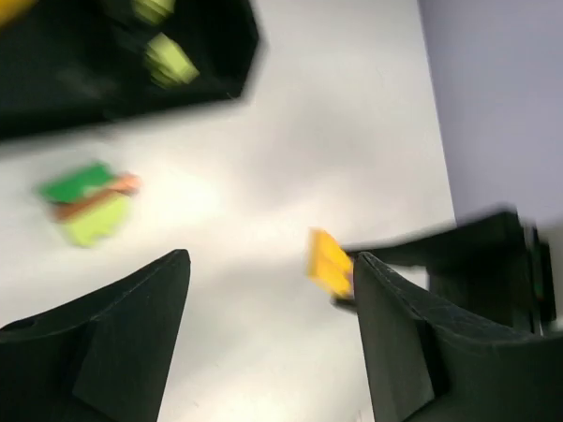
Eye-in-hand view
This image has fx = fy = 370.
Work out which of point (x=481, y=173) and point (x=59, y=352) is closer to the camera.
point (x=59, y=352)
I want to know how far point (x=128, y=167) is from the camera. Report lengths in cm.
32.2
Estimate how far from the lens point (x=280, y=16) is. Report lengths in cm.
44.8
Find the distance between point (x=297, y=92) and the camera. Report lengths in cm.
46.3
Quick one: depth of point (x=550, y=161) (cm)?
64.7
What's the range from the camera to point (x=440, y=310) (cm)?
8.5
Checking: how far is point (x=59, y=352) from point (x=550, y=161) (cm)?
78.9
